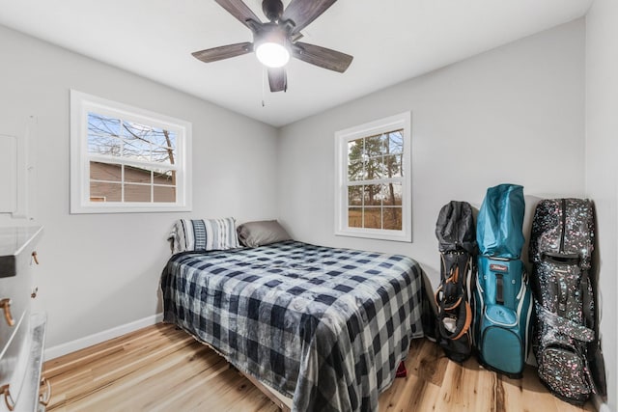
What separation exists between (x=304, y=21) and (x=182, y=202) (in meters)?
2.16

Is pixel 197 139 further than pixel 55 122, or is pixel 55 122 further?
pixel 197 139

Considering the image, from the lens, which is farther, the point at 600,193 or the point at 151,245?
the point at 151,245

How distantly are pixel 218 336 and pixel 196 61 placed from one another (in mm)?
2265

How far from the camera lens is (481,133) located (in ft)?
6.56

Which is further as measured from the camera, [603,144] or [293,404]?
[603,144]

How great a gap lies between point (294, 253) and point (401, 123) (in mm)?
1805

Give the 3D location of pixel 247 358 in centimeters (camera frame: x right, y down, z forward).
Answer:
(-38, 95, 149)

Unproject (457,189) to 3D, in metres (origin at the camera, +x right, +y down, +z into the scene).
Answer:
(1.31, -0.15, 2.10)

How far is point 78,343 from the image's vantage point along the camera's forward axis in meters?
1.95

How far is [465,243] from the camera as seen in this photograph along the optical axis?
1835mm

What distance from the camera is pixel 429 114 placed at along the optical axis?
2.27 metres

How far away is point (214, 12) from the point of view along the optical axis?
1.57m

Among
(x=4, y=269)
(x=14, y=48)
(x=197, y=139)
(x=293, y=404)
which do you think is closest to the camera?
(x=4, y=269)

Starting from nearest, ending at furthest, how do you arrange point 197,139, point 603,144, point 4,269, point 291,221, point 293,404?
point 4,269 → point 293,404 → point 603,144 → point 197,139 → point 291,221

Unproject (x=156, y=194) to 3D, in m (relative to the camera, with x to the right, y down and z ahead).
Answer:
(-1.62, -0.12, 2.54)

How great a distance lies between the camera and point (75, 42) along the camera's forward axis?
6.08 feet

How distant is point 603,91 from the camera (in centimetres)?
135

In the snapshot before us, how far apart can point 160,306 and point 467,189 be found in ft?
10.3

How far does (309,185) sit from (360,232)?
972 millimetres

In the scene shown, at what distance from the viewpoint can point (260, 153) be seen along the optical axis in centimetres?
347

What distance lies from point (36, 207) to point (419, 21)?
3.09 m

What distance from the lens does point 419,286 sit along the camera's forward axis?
7.02ft
